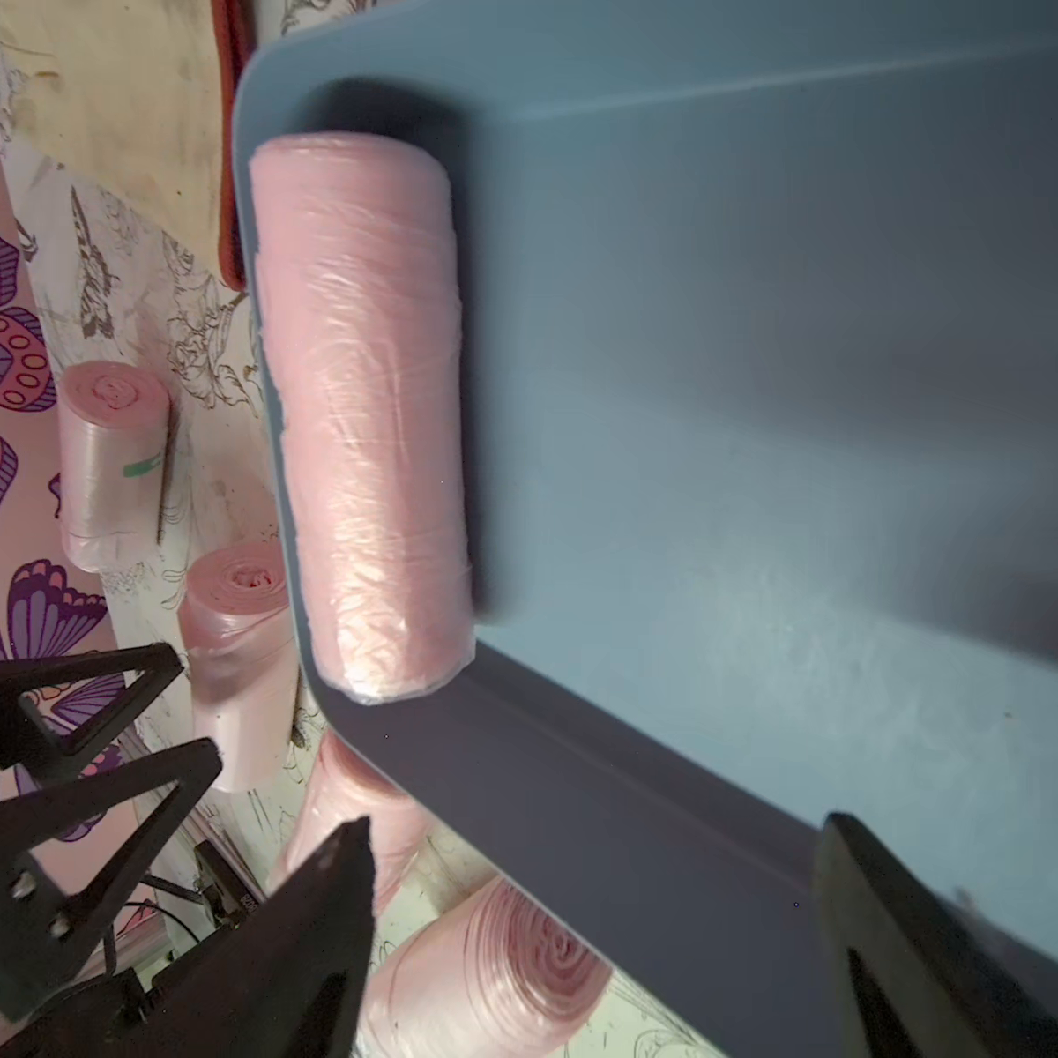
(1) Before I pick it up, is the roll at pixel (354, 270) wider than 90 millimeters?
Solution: No
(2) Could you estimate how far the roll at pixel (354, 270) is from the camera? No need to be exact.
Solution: Roughly 140 millimeters
